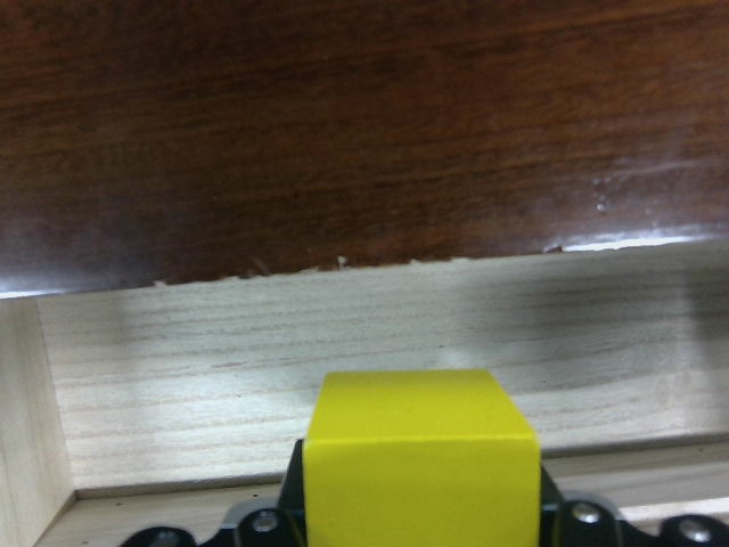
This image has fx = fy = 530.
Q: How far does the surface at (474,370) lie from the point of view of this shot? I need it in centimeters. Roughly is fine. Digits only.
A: 17
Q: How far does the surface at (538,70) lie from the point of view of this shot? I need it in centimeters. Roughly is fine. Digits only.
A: 13
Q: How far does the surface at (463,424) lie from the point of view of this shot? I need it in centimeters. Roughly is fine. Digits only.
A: 13
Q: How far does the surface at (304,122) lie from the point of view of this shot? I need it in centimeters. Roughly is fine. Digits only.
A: 13
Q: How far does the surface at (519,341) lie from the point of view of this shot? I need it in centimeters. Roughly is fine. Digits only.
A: 22
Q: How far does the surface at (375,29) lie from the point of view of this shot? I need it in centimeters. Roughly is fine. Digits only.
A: 12
